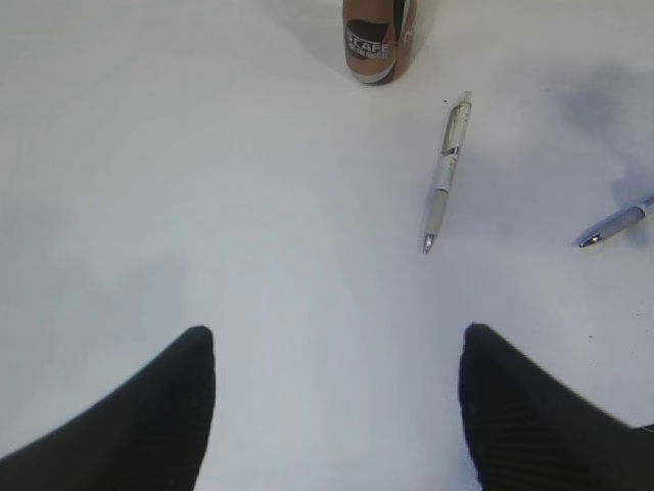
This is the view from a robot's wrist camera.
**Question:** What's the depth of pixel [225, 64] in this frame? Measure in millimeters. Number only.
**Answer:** 467

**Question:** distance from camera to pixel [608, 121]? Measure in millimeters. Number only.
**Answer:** 426

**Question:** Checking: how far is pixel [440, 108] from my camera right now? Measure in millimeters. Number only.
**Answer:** 440

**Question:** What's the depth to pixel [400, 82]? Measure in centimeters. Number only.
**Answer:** 44.9

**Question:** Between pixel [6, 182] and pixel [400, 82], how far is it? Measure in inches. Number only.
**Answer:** 14.3

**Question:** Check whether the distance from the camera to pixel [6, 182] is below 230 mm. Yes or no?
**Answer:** no

